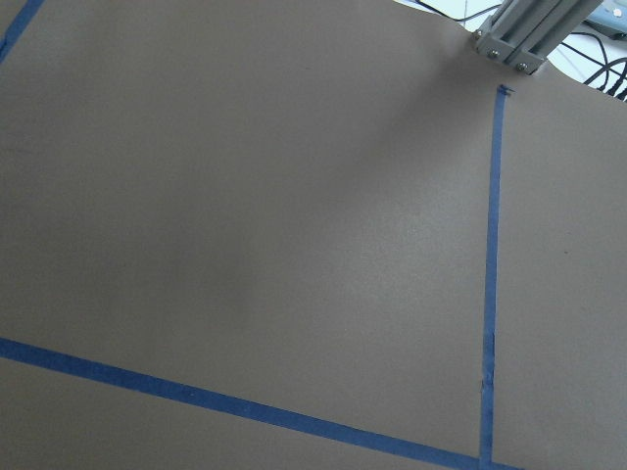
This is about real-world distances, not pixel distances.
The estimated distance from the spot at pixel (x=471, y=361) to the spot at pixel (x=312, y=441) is 130 mm.
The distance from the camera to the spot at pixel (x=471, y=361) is 329 mm.
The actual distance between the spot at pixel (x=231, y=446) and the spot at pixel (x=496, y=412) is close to 183 mm.
